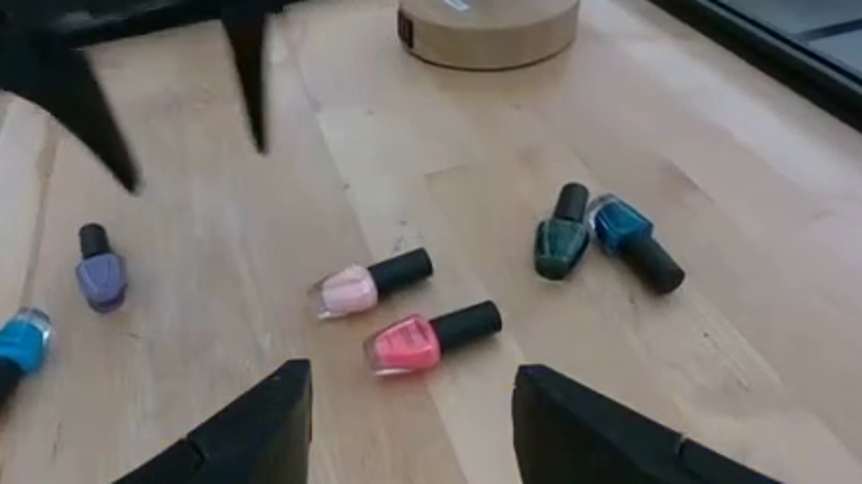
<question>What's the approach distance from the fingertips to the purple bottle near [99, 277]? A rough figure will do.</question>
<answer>roughly 0.21 meters</answer>
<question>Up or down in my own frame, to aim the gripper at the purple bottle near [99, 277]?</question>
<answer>down</answer>
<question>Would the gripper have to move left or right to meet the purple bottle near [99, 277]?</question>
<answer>left</answer>
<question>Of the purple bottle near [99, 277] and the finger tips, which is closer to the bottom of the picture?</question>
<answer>the finger tips</answer>
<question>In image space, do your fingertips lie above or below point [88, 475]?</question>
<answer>above</answer>
